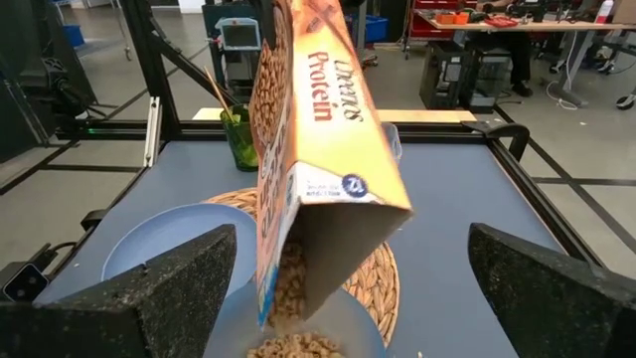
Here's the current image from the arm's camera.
Which way the light-blue plate located at column 189, row 220 moves to reach the small bowl located at column 341, row 321, left or right in the image: right.
In distance from the camera, the box located at column 332, row 193 compared with the small bowl located at column 341, row 321 is closer.
direction to move the box located at column 332, row 193 to reach the light-blue plate located at column 189, row 220, left or right: left
Along the camera's depth axis, the light-blue plate located at column 189, row 220 relative to the small bowl located at column 341, row 321 is farther.
Looking at the image, the box located at column 332, row 193 is positioned relative to the small bowl located at column 341, row 321 in this vertical direction: up.
